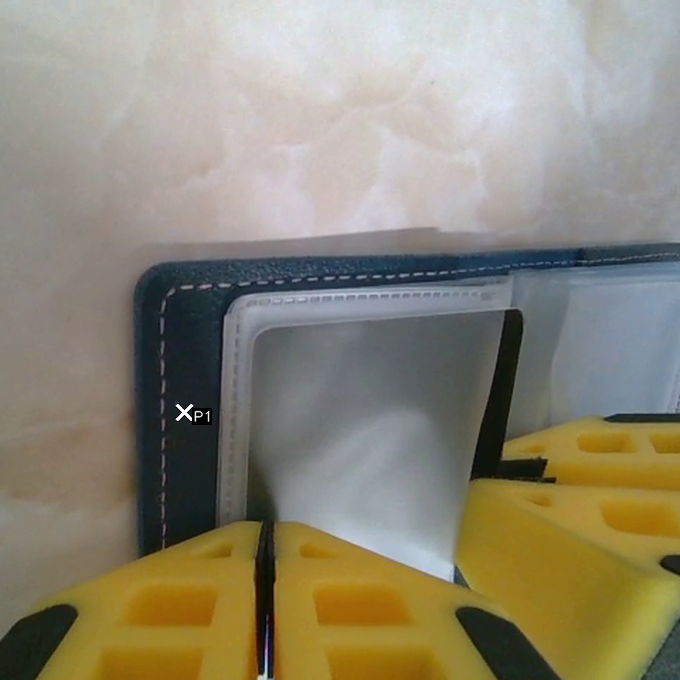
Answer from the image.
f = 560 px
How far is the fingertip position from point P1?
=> about 0.030 m
